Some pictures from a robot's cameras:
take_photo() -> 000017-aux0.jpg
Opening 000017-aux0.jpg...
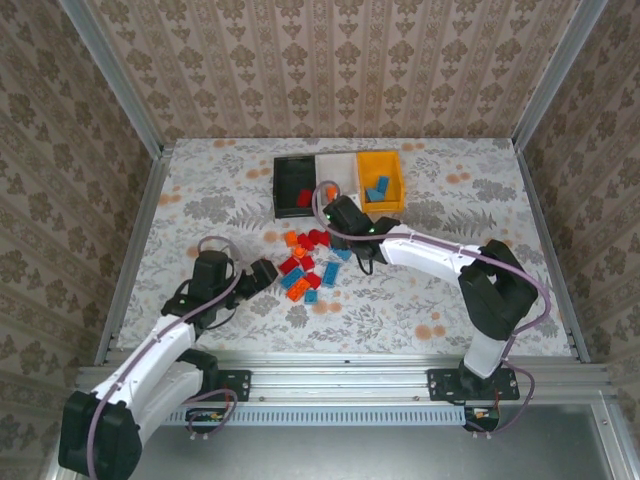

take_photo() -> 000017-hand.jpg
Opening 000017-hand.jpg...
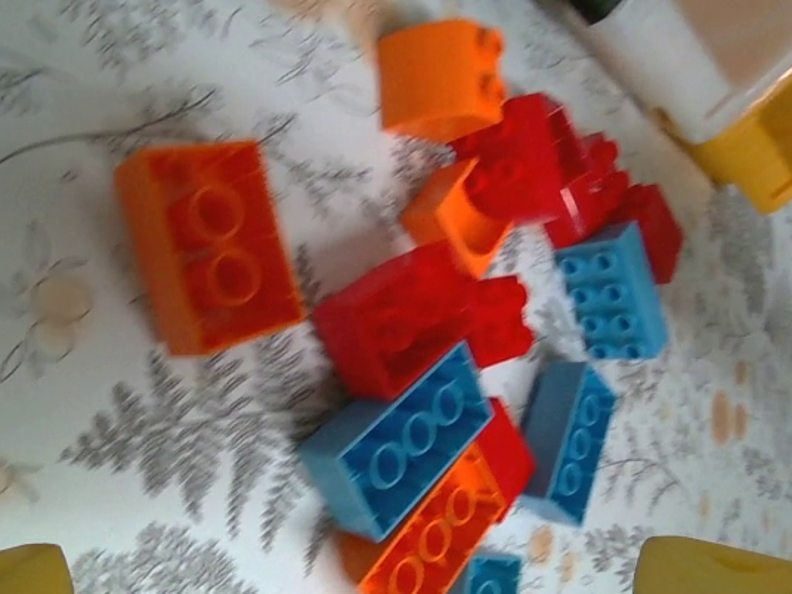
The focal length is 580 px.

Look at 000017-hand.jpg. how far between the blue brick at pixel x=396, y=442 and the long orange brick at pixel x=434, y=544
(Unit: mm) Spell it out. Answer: thirty-nine millimetres
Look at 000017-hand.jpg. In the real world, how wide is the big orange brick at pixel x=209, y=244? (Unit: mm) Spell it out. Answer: thirty-six millimetres
